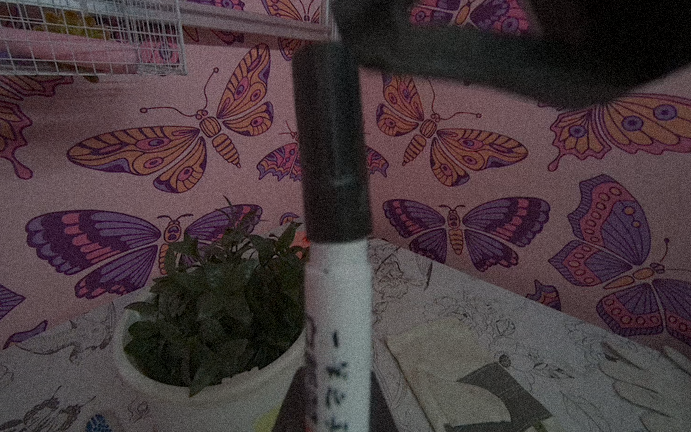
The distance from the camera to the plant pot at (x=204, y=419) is 8.7 inches.
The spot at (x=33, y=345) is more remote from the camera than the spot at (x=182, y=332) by 6.3 inches.
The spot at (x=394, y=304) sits 20.6 inches from the camera.
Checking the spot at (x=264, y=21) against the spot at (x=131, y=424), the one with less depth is the spot at (x=131, y=424).
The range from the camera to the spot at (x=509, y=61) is 2.8 inches.
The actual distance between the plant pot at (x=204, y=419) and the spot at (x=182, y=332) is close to 2.3 inches.
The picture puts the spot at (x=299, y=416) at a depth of 2.5 inches.
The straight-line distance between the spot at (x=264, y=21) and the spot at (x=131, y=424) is 22.8 inches.
